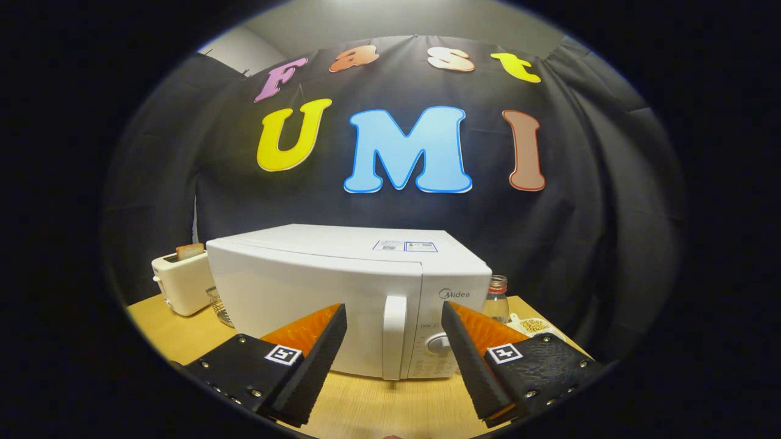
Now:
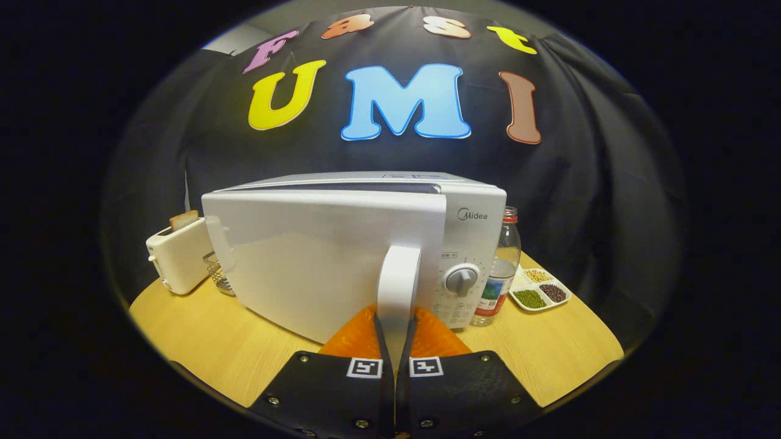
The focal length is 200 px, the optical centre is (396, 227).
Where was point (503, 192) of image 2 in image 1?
[487, 270]
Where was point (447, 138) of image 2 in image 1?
[448, 192]
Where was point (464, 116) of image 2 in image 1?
[466, 167]
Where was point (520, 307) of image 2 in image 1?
hidden
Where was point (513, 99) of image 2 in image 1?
[516, 142]
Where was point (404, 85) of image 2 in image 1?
[406, 133]
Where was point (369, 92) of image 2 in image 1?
[372, 140]
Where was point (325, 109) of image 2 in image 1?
[330, 155]
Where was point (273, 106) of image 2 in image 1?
[281, 146]
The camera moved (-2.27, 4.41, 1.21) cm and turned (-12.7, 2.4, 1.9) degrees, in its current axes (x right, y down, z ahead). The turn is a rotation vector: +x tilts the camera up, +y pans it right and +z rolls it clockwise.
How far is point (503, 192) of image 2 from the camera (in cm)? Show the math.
Same point in image 1: (487, 270)
Lens distortion: too large to triangulate
Depth ~ 17.1 cm
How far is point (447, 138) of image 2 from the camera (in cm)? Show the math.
Same point in image 1: (448, 192)
Lens distortion: too large to triangulate
Depth ~ 46.8 cm
